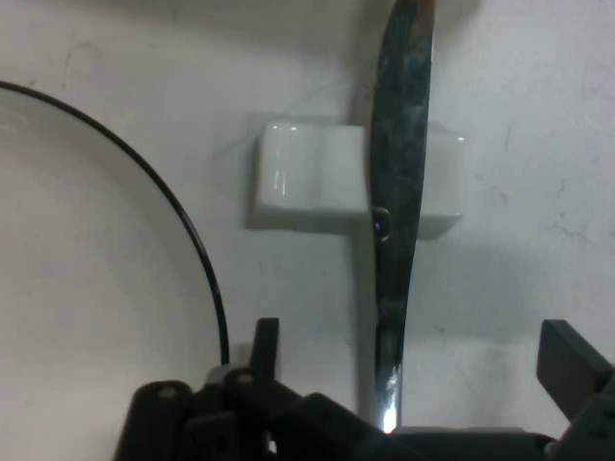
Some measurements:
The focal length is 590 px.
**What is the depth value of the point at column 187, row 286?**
Around 202 mm.

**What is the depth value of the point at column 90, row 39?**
Around 213 mm.

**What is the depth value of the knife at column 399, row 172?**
Around 191 mm.

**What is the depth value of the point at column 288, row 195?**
Around 194 mm.

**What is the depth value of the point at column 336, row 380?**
Around 203 mm.

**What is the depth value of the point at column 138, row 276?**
Around 203 mm.

